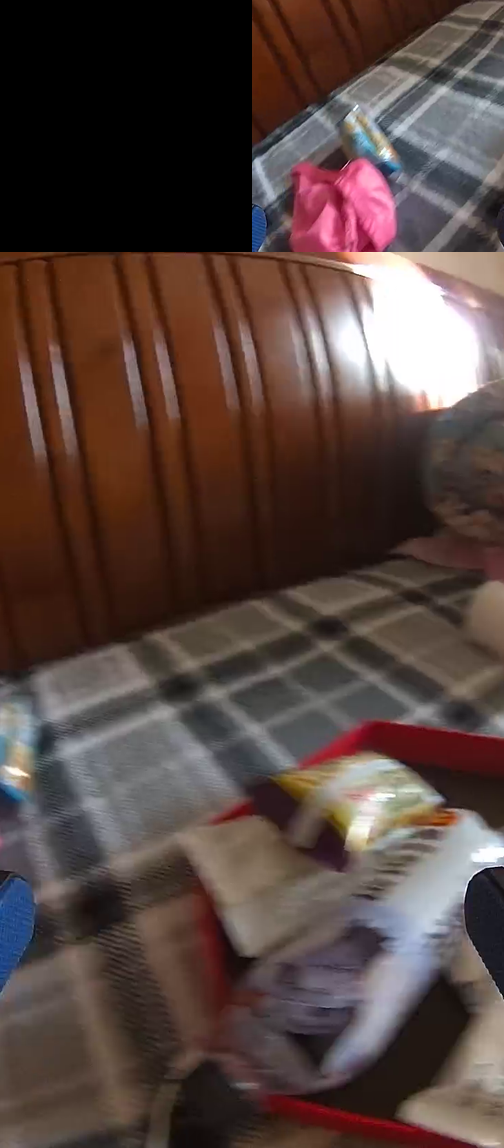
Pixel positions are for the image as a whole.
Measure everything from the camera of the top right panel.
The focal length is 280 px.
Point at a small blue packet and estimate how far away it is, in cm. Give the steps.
Position in the image: (370, 142)
Edge pixels: (348, 158), (381, 129)
Span in the image = sqrt((381 - 348)^2 + (158 - 129)^2) = 44 px
Real span: about 5.2 cm
Distance from the camera = focal length * real span / span in the image = 280 * 5.2 / 44 = 33.1 cm
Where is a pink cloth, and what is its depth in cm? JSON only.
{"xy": [340, 219], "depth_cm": 24.2}
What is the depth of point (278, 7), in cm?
38.2
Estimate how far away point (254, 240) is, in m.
0.09
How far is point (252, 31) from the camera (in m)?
0.36
